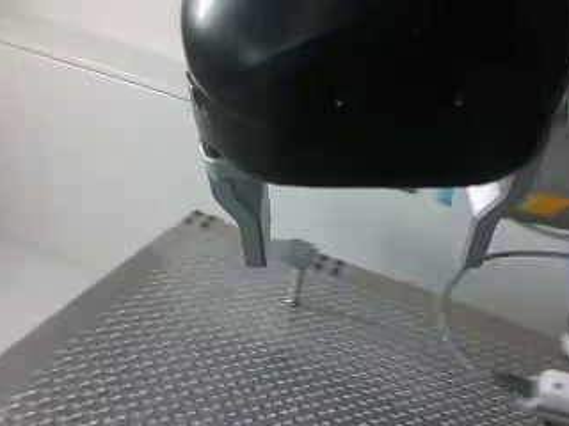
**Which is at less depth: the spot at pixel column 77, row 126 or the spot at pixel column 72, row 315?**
The spot at pixel column 72, row 315

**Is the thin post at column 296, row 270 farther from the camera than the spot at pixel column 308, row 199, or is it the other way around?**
The spot at pixel column 308, row 199

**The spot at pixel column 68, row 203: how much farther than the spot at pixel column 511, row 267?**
54 cm

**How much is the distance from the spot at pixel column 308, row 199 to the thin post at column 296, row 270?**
65 cm

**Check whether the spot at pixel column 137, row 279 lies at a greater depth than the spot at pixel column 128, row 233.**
No

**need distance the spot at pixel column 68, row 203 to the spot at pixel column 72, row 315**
115 cm

